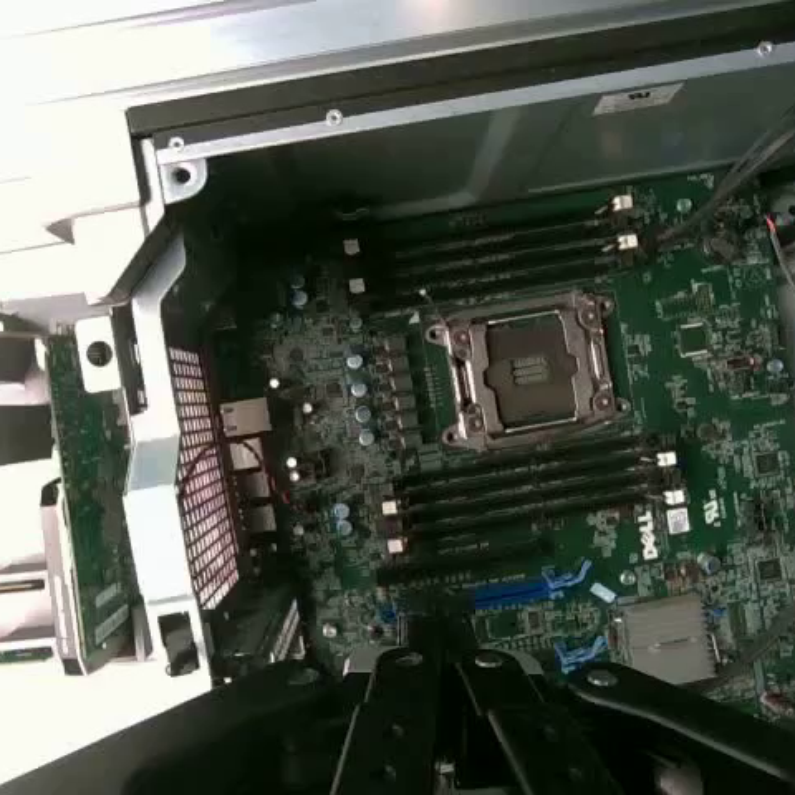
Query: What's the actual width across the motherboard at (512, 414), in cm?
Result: 30.4 centimetres
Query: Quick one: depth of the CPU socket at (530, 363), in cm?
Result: 35.1 centimetres
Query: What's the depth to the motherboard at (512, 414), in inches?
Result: 13.8 inches
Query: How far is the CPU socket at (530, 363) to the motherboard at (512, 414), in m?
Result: 0.029 metres
